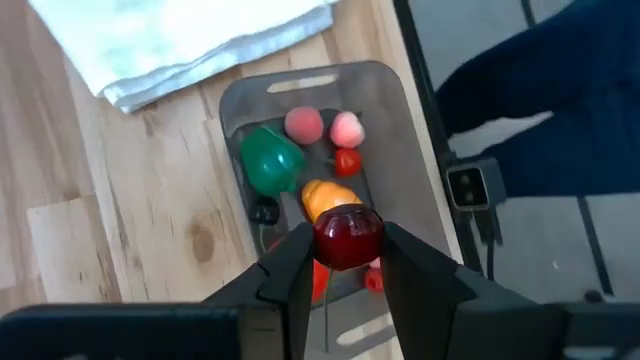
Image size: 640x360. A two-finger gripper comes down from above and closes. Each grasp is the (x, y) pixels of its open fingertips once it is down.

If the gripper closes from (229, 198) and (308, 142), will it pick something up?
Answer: Yes

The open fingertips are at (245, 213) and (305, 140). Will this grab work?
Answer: Yes

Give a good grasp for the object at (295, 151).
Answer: [[239, 201], [291, 134]]

